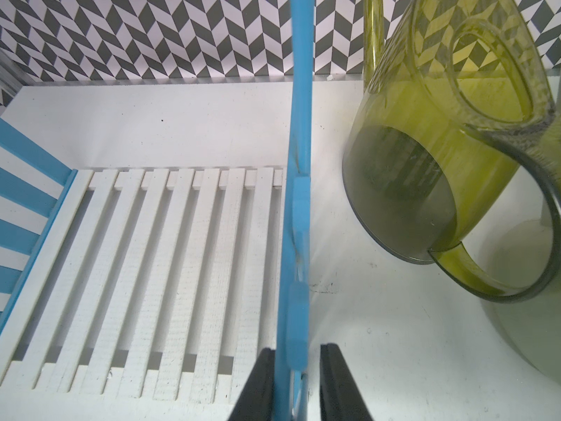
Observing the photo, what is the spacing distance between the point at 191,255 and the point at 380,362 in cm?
19.8

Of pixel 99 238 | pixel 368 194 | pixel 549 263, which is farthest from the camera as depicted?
pixel 99 238

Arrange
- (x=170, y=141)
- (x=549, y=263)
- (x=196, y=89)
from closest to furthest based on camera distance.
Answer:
(x=549, y=263)
(x=170, y=141)
(x=196, y=89)

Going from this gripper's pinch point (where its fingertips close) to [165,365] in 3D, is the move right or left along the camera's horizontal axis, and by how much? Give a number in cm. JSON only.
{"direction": "left", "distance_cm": 10.4}

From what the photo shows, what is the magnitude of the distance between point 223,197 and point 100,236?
5.61 inches

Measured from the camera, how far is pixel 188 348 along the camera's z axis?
206 mm

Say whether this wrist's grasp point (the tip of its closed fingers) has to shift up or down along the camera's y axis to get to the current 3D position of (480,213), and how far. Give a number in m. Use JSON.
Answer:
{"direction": "up", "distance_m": 0.052}

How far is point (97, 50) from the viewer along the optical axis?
1.194ft

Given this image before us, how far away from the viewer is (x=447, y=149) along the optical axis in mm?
154

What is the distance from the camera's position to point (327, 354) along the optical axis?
0.269 feet

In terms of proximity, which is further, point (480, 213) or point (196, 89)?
point (196, 89)

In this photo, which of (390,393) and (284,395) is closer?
(284,395)

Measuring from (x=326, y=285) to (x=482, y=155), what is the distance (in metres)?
0.152

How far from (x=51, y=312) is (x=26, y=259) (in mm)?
67

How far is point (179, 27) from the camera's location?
1.088ft

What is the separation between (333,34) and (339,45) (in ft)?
0.058

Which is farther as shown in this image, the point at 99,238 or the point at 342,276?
the point at 99,238

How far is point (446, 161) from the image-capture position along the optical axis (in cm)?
15.8

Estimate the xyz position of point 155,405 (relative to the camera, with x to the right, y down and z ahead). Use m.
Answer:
(-0.105, 0.152, 0.188)

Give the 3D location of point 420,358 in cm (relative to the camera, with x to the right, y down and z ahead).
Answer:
(11.9, 11.8, 20.1)

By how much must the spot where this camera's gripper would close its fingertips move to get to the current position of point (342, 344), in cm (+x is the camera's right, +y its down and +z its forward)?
(5.2, 5.8, 11.5)

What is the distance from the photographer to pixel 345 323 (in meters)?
0.215

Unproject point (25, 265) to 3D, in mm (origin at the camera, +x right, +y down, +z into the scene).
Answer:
(-267, 54, 238)

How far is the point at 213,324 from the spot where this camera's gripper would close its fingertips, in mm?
143

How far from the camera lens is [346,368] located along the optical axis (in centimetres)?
7.5

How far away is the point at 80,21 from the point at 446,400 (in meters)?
0.593

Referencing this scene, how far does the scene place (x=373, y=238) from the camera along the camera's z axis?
0.249 meters
